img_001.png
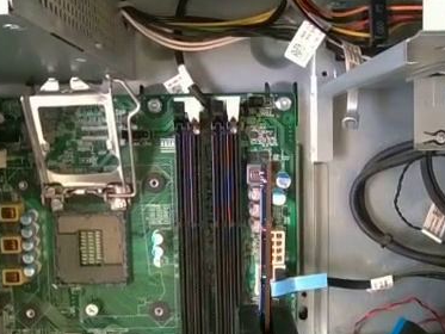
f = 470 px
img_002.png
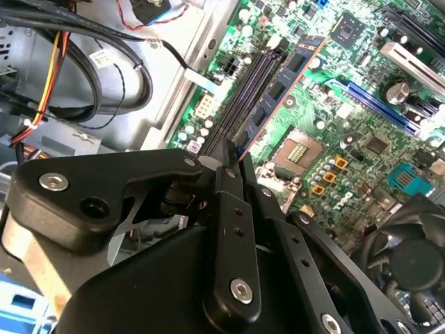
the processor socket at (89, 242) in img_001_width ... 0.040 meters
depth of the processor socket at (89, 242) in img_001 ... 0.268 meters
